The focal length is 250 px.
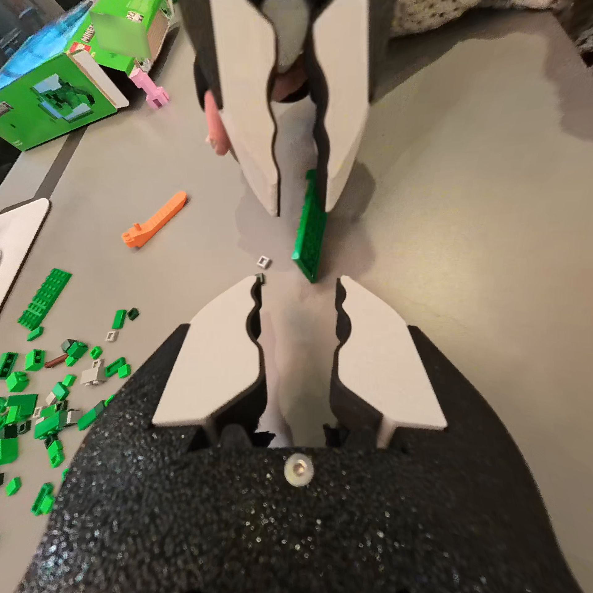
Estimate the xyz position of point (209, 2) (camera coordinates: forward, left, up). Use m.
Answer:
(0.106, 0.037, 0.125)

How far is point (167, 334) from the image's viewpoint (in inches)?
7.39

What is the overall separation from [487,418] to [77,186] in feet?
1.566

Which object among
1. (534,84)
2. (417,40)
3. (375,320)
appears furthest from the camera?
(417,40)

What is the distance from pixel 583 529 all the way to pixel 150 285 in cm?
27.7

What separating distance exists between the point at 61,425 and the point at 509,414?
0.275 m

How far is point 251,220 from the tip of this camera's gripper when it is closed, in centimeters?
8.8

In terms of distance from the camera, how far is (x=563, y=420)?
0.333ft

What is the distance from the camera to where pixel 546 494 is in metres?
0.095

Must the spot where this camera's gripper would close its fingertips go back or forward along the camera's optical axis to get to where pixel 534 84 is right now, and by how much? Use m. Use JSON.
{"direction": "forward", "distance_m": 0.018}

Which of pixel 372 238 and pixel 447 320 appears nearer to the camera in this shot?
pixel 447 320

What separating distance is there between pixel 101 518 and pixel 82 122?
22.44 inches

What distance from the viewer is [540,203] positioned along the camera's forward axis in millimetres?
135

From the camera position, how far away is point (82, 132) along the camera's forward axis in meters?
0.405

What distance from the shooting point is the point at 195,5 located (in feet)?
0.347

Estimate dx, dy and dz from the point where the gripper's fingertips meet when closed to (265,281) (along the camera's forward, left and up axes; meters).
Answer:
(0.033, 0.023, 0.002)

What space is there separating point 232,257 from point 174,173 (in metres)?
0.148

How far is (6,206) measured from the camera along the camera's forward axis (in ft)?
1.304

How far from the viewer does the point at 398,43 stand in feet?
0.734

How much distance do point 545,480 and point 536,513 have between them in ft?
0.255

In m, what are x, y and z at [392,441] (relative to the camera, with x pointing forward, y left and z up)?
(0.064, -0.024, -0.037)

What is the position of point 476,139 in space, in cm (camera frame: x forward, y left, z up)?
(16.2, -11.7, 10.2)

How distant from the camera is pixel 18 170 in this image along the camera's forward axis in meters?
0.444

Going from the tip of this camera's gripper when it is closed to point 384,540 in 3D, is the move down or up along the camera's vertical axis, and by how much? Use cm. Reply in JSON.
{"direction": "down", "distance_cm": 4.9}

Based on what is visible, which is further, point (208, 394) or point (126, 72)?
point (126, 72)

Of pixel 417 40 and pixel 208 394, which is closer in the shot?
pixel 208 394

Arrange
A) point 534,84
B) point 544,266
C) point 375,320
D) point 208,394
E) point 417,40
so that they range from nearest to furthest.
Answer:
1. point 208,394
2. point 375,320
3. point 544,266
4. point 534,84
5. point 417,40
